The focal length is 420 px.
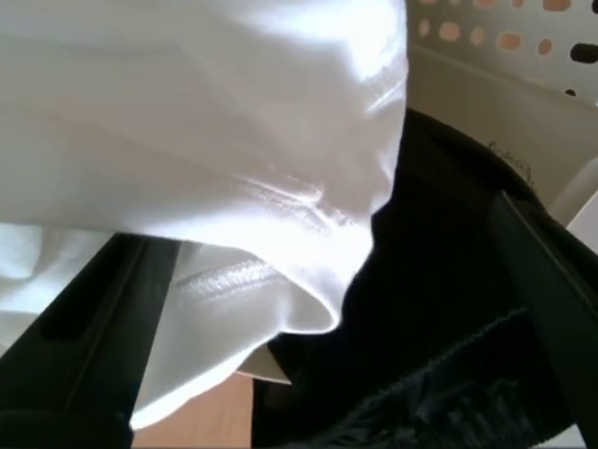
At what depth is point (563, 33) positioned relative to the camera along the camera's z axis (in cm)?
33.5

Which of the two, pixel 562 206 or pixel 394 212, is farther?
pixel 562 206

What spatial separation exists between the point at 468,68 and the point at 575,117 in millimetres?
117

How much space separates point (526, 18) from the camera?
1.171ft

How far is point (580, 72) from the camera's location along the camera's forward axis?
329 mm

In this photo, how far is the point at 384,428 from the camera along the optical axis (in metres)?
0.278

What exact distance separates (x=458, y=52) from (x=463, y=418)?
335mm

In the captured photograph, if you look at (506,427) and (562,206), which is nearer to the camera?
(506,427)

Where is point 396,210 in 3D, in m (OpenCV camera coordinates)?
(0.051, -0.007, 0.217)

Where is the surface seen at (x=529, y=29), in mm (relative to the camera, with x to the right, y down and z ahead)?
(198, -167, 356)

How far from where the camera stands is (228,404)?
68.1cm

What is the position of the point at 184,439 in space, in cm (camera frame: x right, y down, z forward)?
(-17.8, 33.8, 66.4)

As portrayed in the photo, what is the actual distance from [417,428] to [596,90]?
28.6cm

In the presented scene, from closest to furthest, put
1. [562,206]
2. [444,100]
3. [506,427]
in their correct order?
[506,427], [562,206], [444,100]

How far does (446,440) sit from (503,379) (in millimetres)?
55

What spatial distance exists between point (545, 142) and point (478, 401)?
0.220 meters

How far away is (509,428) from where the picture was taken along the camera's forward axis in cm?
25.5

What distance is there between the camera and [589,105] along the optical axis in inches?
12.71

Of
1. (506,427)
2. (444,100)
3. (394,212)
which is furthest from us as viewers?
(444,100)

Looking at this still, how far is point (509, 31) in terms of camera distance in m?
0.371

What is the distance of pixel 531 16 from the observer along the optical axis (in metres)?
0.353

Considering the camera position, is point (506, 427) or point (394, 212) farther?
point (506, 427)

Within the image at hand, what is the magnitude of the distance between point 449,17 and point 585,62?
141 millimetres
